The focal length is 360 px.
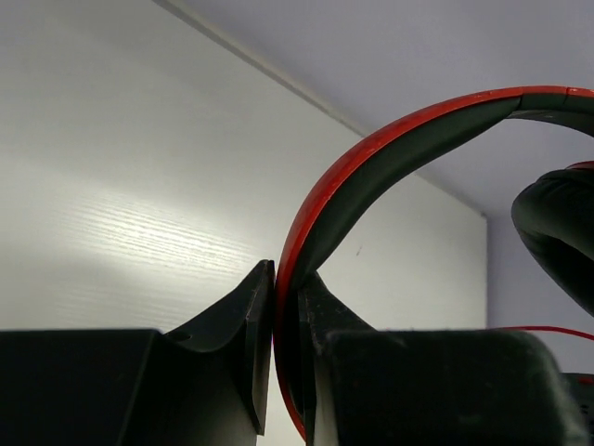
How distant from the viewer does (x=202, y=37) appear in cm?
42.0

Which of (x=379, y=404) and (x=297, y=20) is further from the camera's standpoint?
(x=297, y=20)

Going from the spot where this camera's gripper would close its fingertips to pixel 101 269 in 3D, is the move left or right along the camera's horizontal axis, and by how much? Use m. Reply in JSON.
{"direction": "left", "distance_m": 0.172}

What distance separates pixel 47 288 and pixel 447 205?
27.50 inches

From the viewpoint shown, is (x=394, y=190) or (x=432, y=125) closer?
(x=432, y=125)

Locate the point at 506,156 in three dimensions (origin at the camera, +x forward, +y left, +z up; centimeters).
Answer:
(63.6, -36.5, 12.6)

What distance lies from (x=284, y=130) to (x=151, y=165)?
18.9cm

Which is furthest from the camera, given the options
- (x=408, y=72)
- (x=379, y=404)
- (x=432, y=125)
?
(x=408, y=72)

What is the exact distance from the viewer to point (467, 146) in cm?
62.1

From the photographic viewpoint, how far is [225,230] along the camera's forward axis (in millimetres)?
411

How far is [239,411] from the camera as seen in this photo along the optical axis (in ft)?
0.236

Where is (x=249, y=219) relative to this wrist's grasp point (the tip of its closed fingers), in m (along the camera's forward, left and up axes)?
(0.284, 0.054, 0.026)

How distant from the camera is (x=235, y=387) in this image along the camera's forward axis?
0.067 m

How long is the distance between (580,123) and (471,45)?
357 mm

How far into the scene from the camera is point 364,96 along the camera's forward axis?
52.9 centimetres

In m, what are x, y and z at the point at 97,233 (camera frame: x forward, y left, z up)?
(0.325, 0.182, -0.005)

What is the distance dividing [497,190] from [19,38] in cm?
80.3

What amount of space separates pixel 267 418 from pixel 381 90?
453 millimetres

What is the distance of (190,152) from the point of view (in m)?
0.394

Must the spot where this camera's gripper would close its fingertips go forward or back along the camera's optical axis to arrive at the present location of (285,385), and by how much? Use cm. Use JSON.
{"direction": "back", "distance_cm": 3.3}

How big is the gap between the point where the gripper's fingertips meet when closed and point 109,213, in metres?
0.253

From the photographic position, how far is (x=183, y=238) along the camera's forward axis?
0.378 m

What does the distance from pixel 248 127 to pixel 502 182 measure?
548 mm

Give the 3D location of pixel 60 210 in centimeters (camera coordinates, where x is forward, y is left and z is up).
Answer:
(30.9, 20.5, 1.5)

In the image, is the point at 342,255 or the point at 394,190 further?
the point at 394,190

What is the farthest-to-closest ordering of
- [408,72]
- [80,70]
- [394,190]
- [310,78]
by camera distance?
[394,190], [310,78], [408,72], [80,70]

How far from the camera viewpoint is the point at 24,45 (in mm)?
306
